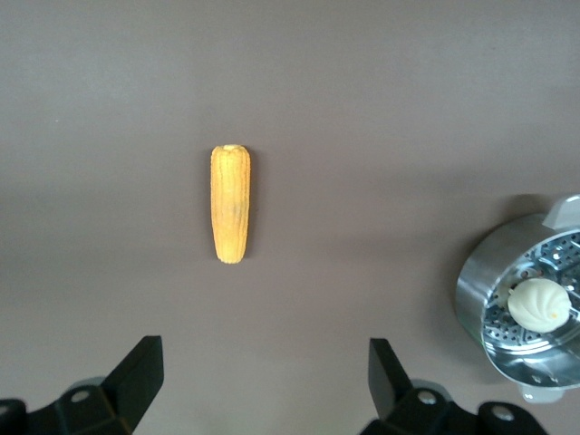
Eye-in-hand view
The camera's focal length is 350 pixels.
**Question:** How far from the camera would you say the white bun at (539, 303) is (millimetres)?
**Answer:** 492

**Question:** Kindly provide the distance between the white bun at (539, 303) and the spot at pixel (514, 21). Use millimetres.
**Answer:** 376

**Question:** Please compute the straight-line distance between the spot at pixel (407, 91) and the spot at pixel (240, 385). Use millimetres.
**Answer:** 510

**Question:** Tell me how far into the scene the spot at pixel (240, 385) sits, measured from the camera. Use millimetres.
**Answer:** 573

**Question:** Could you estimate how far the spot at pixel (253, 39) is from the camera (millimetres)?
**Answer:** 424

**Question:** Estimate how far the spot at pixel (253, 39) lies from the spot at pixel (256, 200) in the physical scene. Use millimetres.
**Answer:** 202

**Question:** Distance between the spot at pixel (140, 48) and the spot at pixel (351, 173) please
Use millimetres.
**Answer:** 307

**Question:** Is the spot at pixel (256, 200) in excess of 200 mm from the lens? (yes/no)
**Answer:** yes

